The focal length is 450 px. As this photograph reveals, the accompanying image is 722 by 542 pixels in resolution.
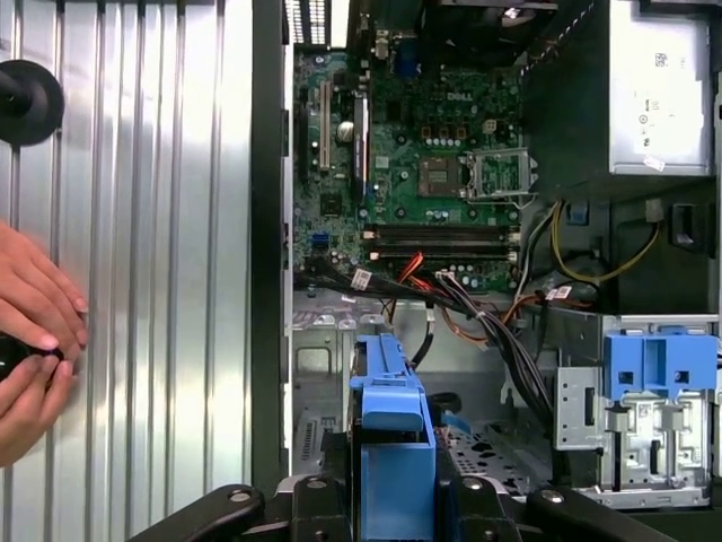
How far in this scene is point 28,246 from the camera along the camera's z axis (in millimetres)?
427

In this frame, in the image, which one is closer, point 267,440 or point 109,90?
point 267,440

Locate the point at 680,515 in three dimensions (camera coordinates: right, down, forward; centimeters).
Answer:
(23.6, 17.6, 32.5)

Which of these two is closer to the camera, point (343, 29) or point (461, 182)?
point (343, 29)

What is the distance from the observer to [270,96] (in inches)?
11.45

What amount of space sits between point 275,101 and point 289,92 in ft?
0.05

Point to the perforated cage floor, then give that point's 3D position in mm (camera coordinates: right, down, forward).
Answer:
(491, 446), at (129, 167, 436)

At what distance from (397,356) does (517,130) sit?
14.77 inches

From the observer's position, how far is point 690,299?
367mm

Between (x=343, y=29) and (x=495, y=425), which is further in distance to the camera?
(x=495, y=425)

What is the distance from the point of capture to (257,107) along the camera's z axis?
0.953ft

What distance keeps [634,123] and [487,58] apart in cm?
14.2

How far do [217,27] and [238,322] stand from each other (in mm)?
306

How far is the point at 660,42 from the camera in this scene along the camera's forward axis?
33.2 centimetres

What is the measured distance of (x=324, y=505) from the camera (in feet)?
0.33

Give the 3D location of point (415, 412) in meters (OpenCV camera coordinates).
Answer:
(0.016, 0.039, 0.127)

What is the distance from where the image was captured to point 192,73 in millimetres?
458

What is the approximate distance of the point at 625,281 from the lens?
451mm
